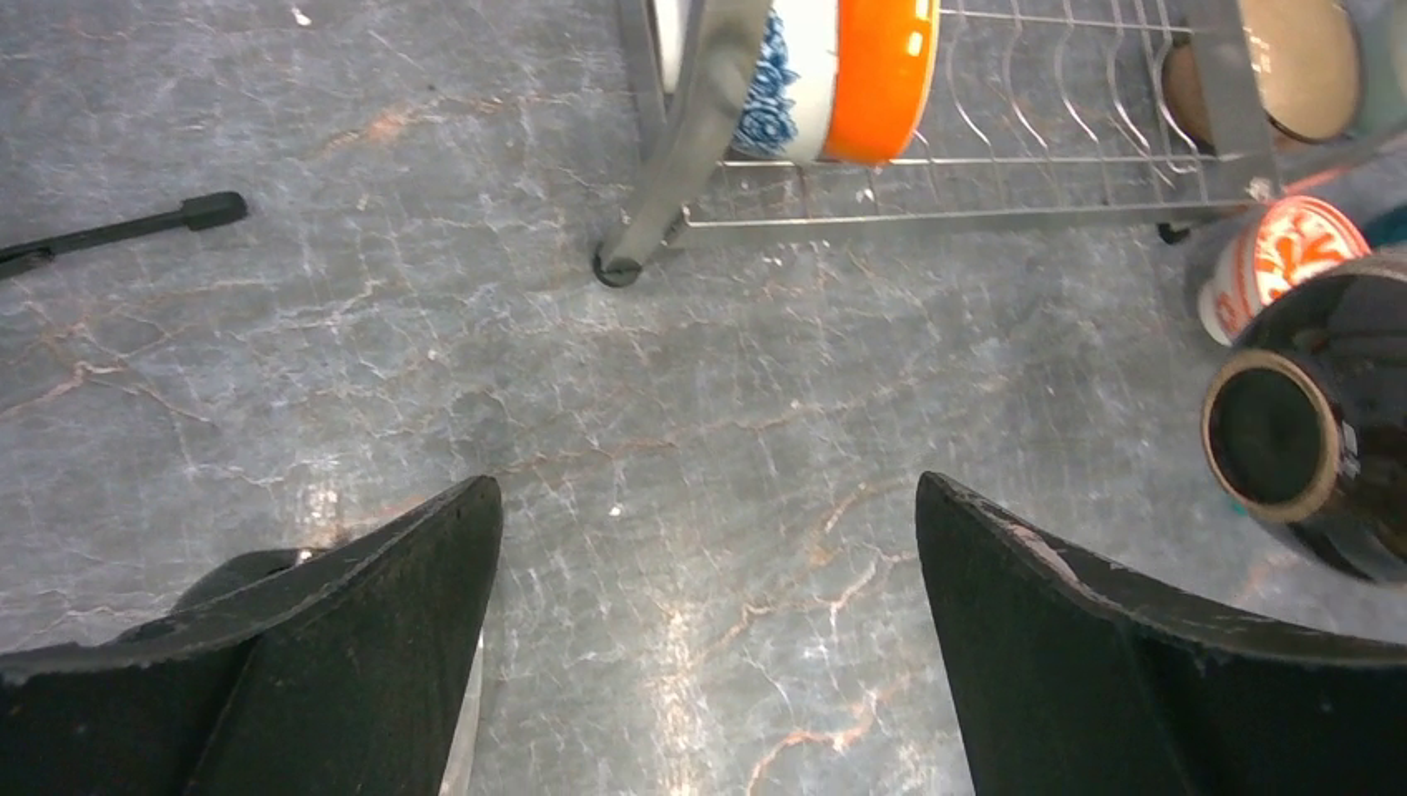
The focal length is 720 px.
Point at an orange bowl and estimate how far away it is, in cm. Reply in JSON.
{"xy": [886, 42], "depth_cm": 25.4}
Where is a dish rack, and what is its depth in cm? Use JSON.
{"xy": [1052, 148], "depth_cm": 44.8}
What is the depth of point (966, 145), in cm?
42.5
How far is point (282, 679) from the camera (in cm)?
7.3
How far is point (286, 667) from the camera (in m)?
0.073
